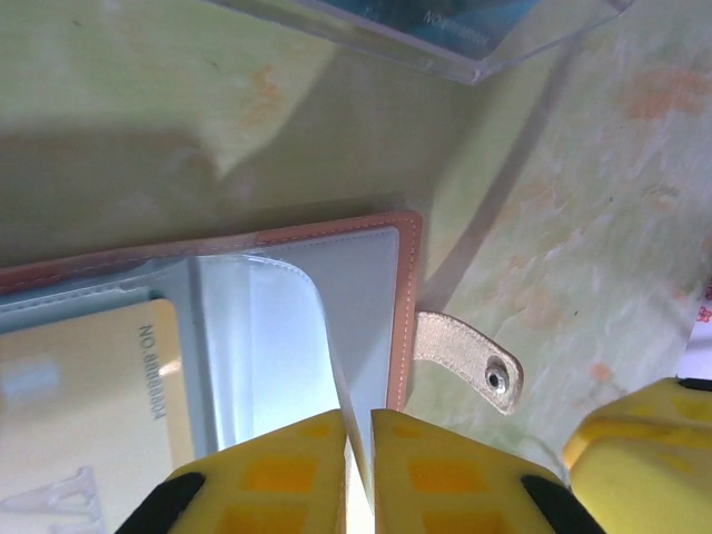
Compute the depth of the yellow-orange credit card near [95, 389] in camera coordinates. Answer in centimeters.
It's about 9.2 centimeters away.
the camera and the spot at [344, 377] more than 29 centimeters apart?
No.
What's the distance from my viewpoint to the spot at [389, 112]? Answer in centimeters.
It's about 13.2 centimeters away.
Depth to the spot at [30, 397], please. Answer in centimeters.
Maybe 8.5 centimeters.
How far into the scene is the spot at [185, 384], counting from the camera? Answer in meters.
0.105 meters, roughly.
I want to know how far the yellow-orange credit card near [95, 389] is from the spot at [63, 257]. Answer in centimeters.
Estimated: 2.9 centimeters.
